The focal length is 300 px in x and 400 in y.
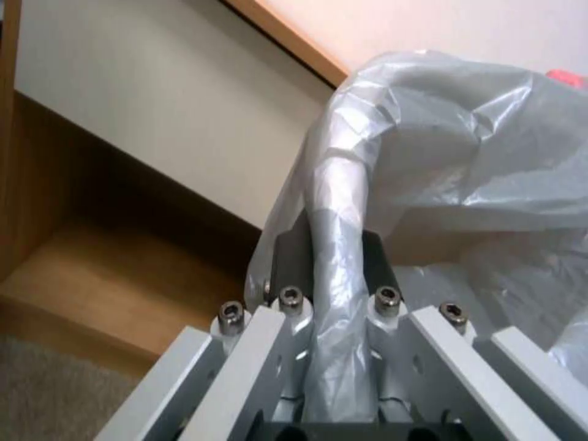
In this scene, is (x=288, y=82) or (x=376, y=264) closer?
(x=376, y=264)

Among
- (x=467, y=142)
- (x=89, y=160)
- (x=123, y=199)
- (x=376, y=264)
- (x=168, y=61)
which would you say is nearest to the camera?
(x=376, y=264)

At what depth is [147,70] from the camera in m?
0.279

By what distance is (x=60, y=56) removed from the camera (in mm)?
270

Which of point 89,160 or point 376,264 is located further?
point 89,160

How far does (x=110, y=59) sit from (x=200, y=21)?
0.292 feet

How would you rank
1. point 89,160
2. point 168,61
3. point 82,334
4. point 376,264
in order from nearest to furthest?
point 376,264 → point 168,61 → point 82,334 → point 89,160

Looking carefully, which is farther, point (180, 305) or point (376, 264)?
point (180, 305)

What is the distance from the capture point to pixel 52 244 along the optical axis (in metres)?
0.444

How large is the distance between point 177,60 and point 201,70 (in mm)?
22

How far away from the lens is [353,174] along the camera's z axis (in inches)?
4.61

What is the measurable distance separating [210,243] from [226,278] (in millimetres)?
74

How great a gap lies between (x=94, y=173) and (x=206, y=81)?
0.358 m

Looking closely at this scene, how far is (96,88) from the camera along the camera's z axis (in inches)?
11.08

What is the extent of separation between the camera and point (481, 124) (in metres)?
0.138

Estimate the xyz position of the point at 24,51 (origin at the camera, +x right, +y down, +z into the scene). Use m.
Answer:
(-0.243, -0.115, 0.267)

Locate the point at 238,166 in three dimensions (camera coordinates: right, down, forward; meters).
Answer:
(-0.060, -0.043, 0.321)

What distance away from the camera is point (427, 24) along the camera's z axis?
597 mm

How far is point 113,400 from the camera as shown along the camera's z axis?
0.414 metres

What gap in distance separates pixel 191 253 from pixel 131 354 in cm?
19.6

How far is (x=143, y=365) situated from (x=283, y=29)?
15.38 inches

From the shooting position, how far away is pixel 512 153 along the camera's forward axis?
0.469 ft

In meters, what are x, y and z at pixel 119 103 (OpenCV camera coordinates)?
(-0.170, -0.085, 0.288)
